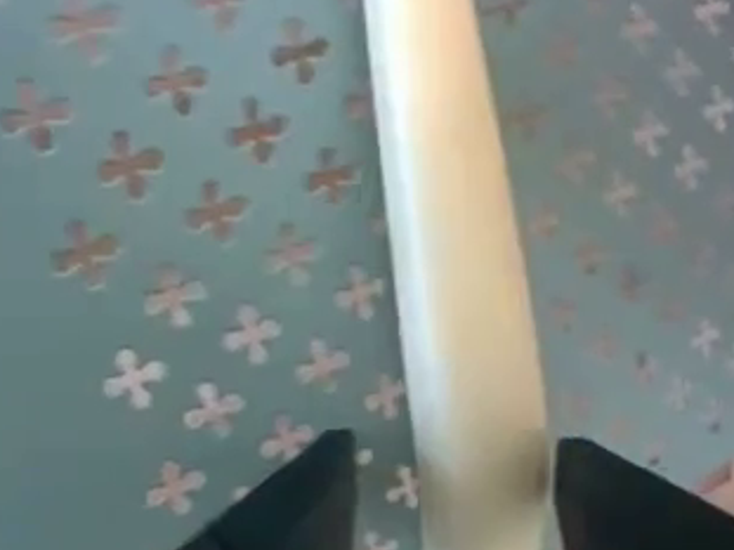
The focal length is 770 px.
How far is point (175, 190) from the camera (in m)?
0.086
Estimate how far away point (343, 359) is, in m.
0.099
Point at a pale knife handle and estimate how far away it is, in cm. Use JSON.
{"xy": [440, 256], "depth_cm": 9.5}
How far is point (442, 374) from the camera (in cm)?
9.9
